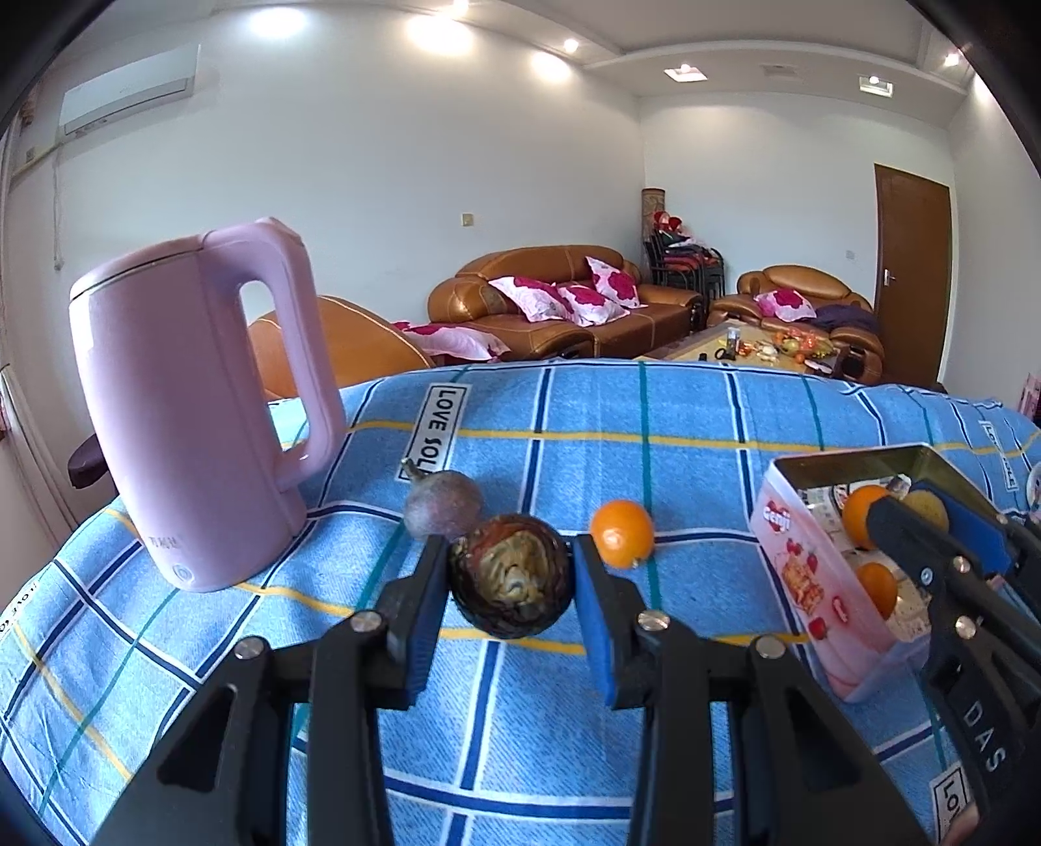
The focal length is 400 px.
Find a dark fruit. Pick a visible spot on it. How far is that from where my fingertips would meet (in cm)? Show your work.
Where the fingertips would meet: pixel (508, 549), depth ~ 13.1 cm
Dark fruit: pixel (511, 576), depth ~ 10.2 cm
Ahead = object depth - fingertip depth = 10.2 - 13.1 = -2.9 cm
Right of the fingertips ~ 0.1 cm
Down from the fingertips ~ 0.0 cm
Straight-line distance = sqrt(ahead**2 + right**2 + down**2) = sqrt((-2.9)**2 + 0.1**2 + 0.0**2) = 2.9 cm
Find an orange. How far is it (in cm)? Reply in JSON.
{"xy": [619, 527], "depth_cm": 20.2}
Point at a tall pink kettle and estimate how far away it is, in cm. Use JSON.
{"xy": [200, 468], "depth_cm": 18.0}
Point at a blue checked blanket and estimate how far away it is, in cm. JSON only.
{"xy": [507, 750], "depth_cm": 12.3}
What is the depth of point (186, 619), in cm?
17.3
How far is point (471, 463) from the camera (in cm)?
28.1
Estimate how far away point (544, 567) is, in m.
0.104
